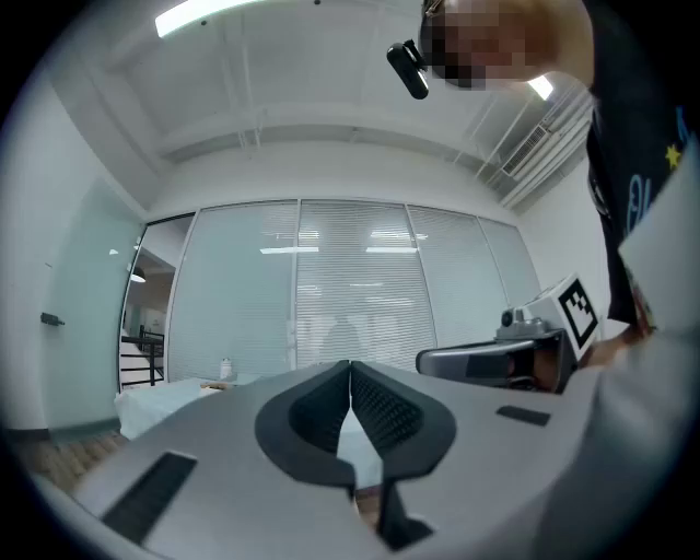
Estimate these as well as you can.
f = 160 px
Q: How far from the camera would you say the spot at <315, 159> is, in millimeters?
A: 1715 mm.
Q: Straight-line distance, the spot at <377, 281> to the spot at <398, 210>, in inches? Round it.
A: 33 in.
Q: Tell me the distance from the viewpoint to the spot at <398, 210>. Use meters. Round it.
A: 1.60 m.
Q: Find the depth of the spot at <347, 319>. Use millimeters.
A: 1176 mm.
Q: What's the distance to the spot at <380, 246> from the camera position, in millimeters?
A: 1417 mm.
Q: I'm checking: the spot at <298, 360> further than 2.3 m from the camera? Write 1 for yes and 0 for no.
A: 0
